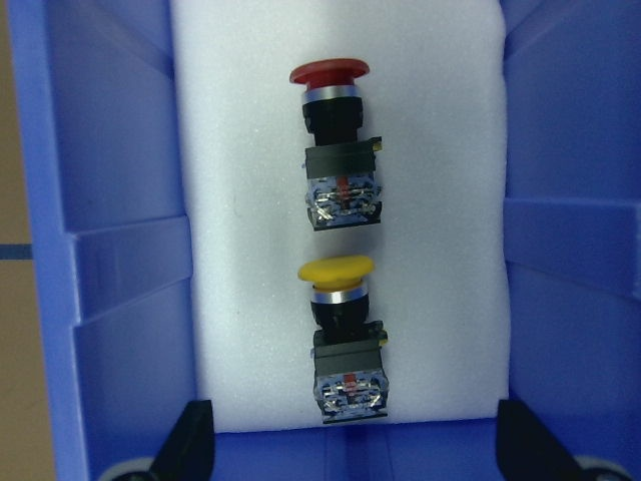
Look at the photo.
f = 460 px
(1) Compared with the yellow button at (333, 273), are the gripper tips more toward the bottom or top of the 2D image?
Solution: bottom
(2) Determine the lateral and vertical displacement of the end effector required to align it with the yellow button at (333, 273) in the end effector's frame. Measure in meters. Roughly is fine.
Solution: left 0.01, up 0.04
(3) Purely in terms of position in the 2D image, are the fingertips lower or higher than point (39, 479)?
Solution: higher
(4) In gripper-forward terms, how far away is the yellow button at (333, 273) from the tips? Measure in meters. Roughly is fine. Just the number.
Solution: 0.07
